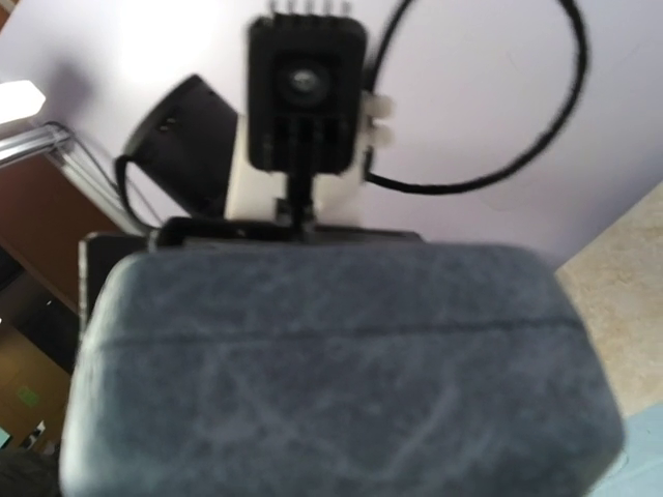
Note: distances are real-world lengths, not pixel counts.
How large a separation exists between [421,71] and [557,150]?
248 mm

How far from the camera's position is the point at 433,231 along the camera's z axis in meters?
0.851

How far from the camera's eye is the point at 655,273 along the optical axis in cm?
61.7

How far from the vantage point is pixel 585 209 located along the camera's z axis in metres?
0.809

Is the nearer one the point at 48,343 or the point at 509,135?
the point at 509,135

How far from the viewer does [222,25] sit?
74.4cm

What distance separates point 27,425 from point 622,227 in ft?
19.310

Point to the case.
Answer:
(332, 374)

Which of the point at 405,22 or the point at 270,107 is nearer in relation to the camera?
the point at 270,107

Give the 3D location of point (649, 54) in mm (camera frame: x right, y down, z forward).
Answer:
(495, -298, 708)

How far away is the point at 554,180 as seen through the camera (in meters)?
0.798

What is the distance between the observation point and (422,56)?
0.750 meters

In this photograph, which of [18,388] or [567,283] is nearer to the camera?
[567,283]

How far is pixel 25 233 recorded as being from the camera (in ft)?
5.008

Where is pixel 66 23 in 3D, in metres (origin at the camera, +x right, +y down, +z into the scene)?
(-0.416, -0.362, 0.758)

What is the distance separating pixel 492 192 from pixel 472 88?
16.6 cm

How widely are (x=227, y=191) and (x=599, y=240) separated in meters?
0.702

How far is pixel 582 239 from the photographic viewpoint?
82.8cm
